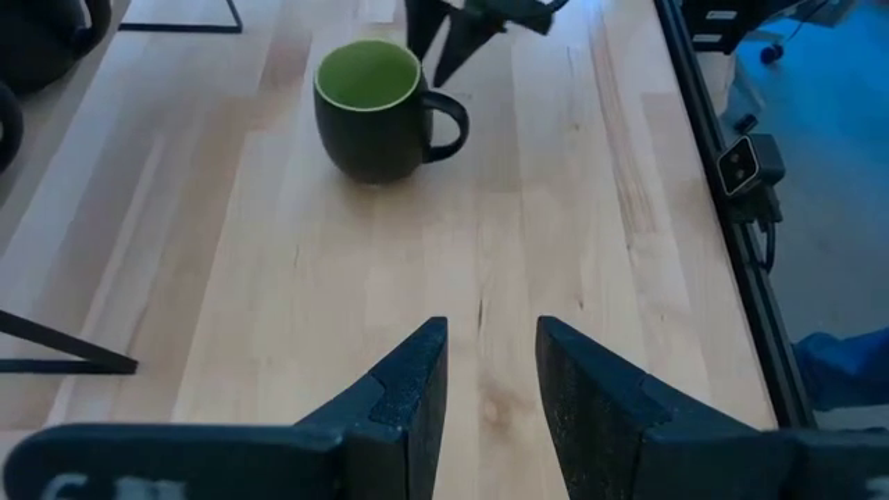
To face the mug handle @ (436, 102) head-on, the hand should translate 2.1 centimetres to the left and 4.7 centimetres up.
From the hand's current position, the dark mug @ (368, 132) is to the left.
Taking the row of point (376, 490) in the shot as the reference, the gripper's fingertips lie above it.
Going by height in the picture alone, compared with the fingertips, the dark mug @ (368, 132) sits higher.
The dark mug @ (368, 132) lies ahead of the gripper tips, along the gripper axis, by 27.2 centimetres.
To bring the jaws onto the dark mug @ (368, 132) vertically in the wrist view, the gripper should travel 2.5 centimetres up.
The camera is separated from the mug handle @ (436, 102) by 37.2 centimetres.
